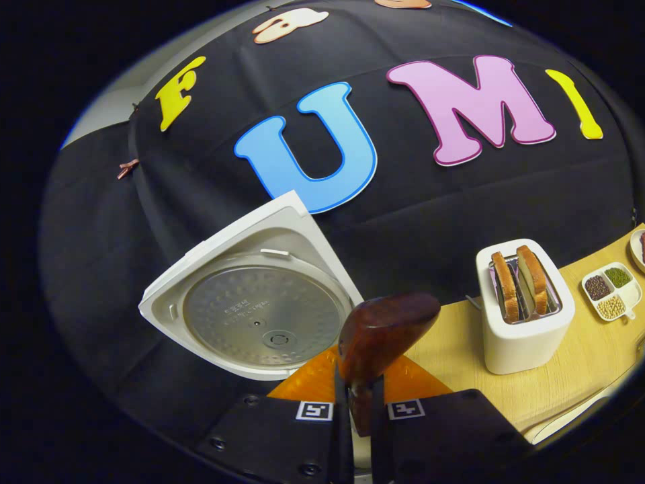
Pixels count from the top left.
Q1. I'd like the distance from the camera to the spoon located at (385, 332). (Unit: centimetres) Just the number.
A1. 6.3

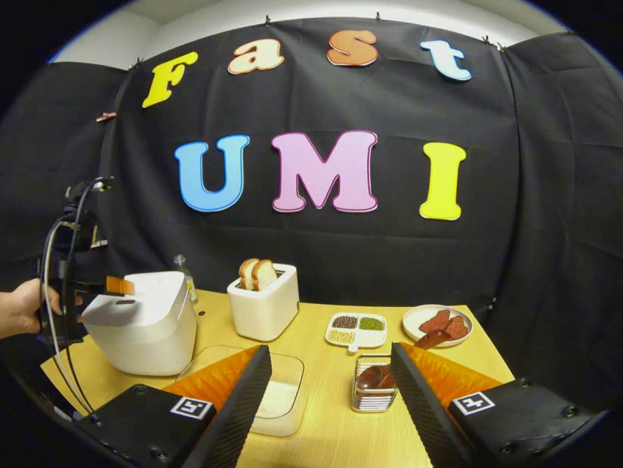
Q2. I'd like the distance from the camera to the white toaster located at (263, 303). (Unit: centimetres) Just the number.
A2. 54.1

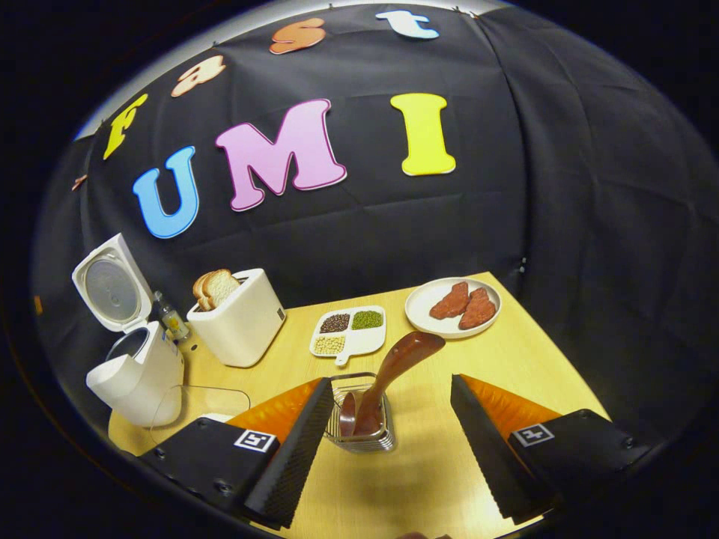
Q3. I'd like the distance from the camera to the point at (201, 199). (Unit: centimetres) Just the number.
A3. 59.5

